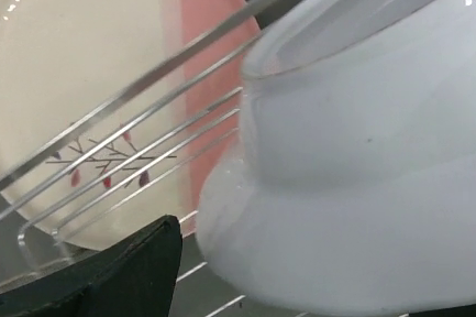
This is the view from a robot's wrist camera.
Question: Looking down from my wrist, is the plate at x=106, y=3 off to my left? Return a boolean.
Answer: True

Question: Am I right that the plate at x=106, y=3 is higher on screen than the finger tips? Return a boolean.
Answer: True.

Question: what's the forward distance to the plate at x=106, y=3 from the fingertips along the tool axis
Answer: 7.4 inches.

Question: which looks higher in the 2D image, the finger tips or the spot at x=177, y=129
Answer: The spot at x=177, y=129.

